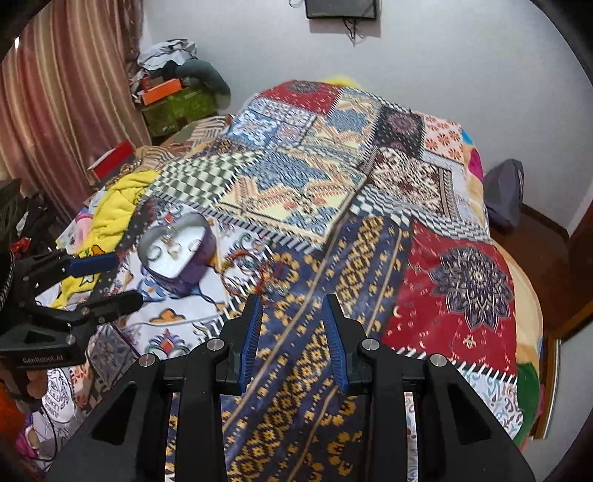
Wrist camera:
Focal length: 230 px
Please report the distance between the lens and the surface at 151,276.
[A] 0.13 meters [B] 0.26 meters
[B]
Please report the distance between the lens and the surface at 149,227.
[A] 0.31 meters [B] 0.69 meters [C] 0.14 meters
[A]
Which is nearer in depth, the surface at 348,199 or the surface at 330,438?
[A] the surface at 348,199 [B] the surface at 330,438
[B]
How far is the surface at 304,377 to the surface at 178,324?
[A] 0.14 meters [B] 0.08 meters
[A]
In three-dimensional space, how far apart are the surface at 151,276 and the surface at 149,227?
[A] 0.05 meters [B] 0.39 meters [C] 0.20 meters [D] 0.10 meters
[D]
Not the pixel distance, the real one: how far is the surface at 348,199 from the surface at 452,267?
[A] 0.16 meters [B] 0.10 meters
[A]
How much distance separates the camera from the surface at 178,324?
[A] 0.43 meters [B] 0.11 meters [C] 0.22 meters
[C]
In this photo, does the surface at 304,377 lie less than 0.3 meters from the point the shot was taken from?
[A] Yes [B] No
[A]
